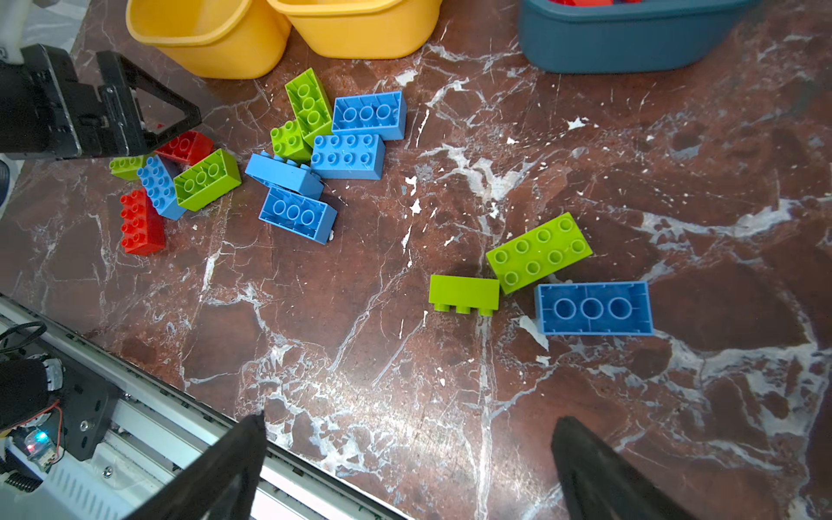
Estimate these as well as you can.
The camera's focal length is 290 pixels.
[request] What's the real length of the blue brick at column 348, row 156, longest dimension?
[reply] It comes to about 6.6 cm.
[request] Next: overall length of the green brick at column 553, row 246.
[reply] 6.3 cm or so.
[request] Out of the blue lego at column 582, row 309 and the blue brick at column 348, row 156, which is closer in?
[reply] The blue lego, I think.
